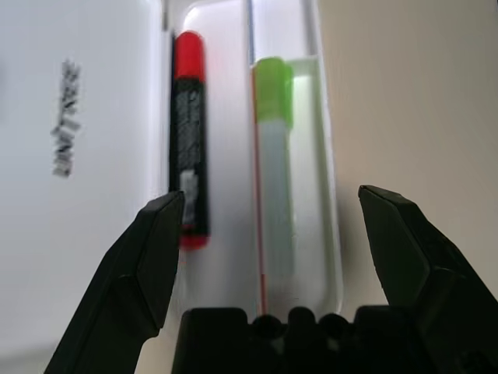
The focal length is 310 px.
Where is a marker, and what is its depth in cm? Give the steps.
Position in the image: (187, 128)
Opposite edges: (171, 141), (206, 140)
Size in pixels = √((206 − 171)² + (141 − 140)²) = 35 px
True size ≈ 1.9 cm
Distance = focal length × true size ÷ size in pixels = 310 × 1.9 ÷ 35 = 16.8 cm
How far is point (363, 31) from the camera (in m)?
0.17
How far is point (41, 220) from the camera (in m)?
0.12
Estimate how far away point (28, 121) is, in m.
0.12
